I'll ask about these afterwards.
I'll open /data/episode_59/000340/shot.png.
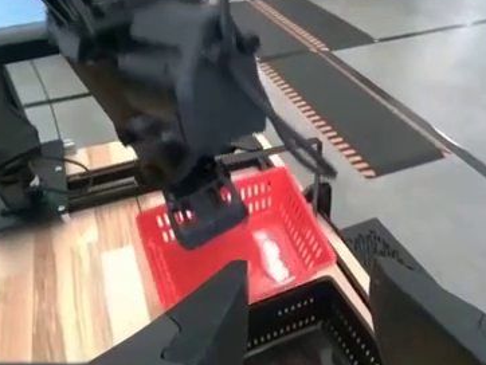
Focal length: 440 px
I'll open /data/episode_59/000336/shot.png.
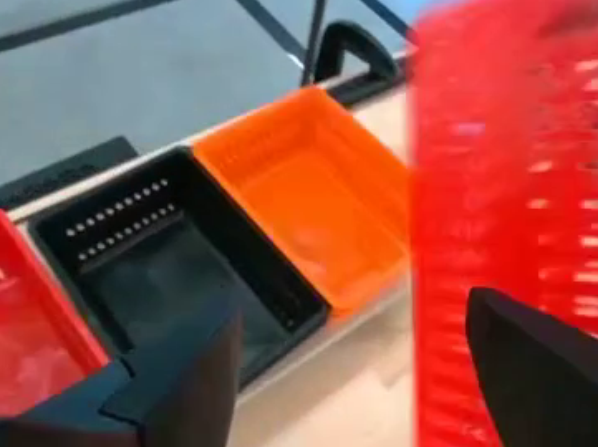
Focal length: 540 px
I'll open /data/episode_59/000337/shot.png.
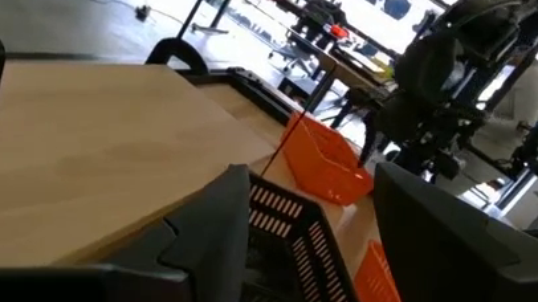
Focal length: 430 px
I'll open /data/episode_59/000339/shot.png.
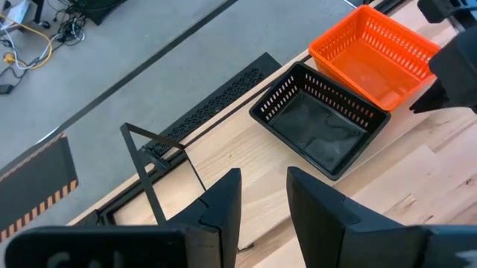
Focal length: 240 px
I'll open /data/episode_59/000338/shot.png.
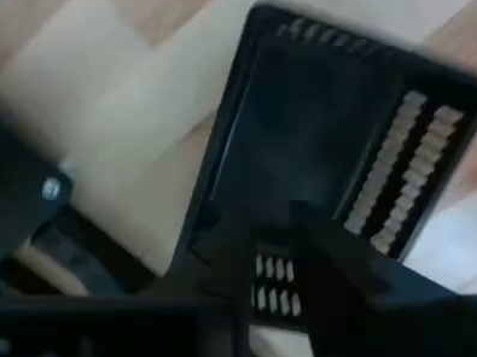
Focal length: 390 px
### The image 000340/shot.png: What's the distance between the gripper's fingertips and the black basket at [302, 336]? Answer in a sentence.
Distance is 34.7 centimeters.

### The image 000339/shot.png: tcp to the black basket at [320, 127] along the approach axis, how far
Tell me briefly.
Around 27.0 centimeters to go.

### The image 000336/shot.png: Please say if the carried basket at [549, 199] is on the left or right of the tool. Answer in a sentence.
I'm going with right.

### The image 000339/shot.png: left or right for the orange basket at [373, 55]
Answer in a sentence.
For the orange basket at [373, 55], it's right.

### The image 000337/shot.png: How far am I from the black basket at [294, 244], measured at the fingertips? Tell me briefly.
35.3 centimeters in a straight line.

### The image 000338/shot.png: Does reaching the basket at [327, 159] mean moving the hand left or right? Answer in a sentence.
That's right.

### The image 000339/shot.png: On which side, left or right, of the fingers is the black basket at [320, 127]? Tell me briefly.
Right!

